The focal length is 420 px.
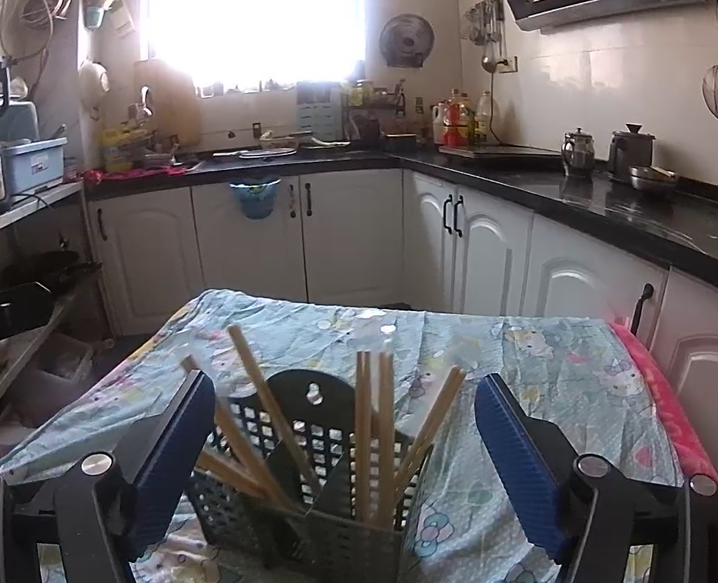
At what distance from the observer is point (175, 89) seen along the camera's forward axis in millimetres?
1713

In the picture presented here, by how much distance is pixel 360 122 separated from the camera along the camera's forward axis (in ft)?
6.33

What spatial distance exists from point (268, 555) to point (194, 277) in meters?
1.43

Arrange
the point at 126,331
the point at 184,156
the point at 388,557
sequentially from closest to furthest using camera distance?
1. the point at 388,557
2. the point at 126,331
3. the point at 184,156

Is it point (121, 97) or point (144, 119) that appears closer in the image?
point (144, 119)

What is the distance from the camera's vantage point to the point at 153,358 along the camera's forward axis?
0.59 metres

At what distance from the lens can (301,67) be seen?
1.89 metres

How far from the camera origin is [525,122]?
161.9 centimetres

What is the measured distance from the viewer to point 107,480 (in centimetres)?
6.8

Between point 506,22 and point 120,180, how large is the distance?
70.06 inches

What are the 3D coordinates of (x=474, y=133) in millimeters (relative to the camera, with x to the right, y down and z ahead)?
(527, -705, 1767)

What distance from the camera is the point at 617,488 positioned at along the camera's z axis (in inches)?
2.72

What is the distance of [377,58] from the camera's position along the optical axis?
1910mm

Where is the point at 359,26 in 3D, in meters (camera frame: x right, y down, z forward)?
(0.010, -1.351, 1.860)

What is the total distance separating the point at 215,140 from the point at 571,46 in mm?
1650

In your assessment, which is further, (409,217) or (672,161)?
(409,217)

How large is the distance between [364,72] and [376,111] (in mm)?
240

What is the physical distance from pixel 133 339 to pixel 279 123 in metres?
1.22

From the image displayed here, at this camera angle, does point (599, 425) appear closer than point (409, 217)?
Yes

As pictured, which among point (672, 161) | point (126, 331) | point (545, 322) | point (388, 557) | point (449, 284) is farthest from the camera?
point (126, 331)

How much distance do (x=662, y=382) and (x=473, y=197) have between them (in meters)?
0.79

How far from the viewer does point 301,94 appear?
75.20 inches

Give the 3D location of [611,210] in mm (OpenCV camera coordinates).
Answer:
(473, -145, 678)
